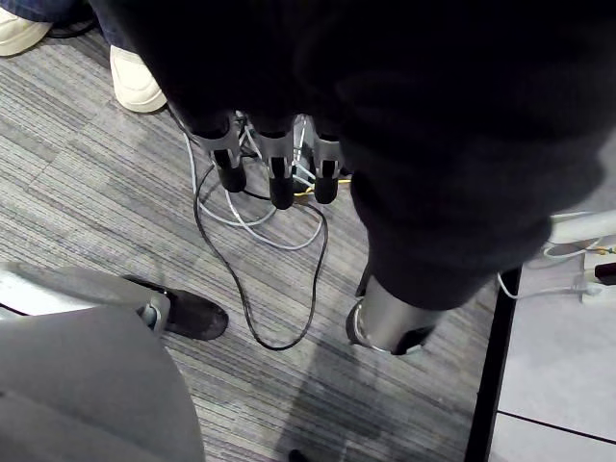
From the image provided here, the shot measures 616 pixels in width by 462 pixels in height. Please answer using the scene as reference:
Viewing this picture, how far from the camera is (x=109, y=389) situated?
11.3cm

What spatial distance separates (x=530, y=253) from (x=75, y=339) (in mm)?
167

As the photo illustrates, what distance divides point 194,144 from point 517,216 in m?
0.622

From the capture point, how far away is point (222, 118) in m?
0.100

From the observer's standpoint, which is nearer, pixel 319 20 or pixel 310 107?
pixel 319 20

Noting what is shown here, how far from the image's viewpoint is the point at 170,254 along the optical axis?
521 millimetres

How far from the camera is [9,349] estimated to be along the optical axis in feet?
0.327

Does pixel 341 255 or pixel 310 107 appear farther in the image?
pixel 341 255

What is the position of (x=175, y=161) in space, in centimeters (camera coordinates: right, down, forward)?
(-27.0, -15.5, 56.1)

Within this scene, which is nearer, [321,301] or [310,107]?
[310,107]

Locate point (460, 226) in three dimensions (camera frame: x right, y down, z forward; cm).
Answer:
(3.3, -0.3, 6.7)

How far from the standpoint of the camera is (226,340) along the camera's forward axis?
52.8cm

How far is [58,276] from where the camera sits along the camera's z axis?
0.221 m

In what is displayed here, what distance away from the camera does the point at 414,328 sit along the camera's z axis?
0.387 ft

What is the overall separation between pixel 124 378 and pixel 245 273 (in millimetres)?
445

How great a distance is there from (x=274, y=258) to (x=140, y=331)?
434mm

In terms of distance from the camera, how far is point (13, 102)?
1.559 ft

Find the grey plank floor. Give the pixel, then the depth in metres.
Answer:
[115, 203], 0.507 metres
